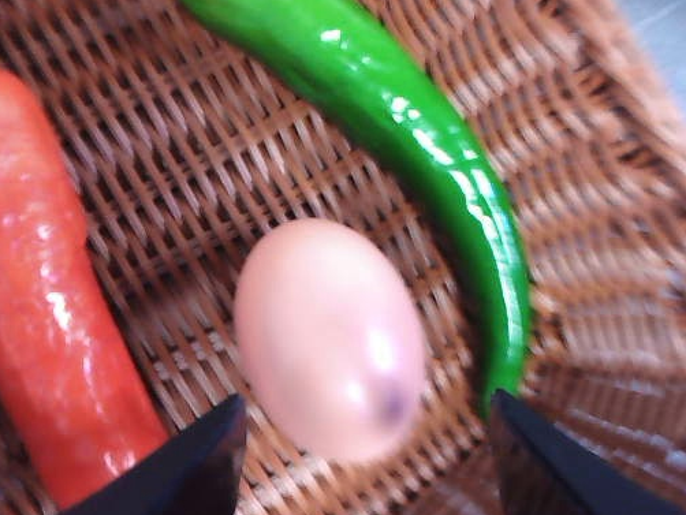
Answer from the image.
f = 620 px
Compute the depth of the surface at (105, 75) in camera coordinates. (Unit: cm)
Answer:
approximately 17.3 centimeters
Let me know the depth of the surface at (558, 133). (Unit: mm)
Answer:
approximately 164 millimeters
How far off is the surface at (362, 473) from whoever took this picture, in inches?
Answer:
approximately 7.1 inches
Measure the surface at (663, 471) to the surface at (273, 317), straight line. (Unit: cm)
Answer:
approximately 10.6 centimeters
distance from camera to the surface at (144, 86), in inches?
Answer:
approximately 6.9 inches
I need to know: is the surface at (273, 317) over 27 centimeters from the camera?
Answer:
no
